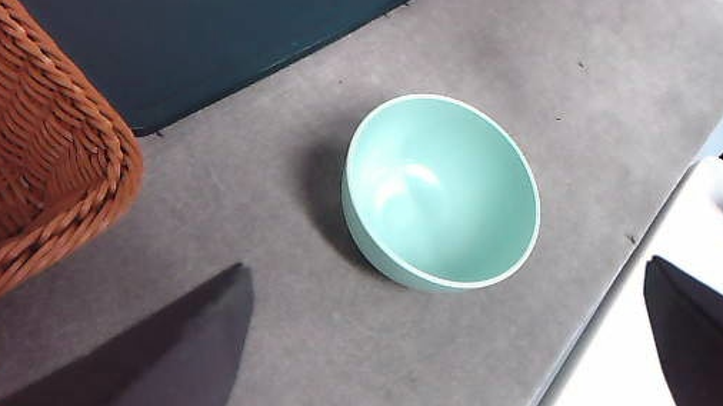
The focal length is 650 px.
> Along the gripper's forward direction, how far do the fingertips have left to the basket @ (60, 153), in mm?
168
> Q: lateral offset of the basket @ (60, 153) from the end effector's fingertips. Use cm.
left 17.8
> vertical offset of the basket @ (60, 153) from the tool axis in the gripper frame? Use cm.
down 4.6
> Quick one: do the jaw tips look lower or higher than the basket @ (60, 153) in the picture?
lower
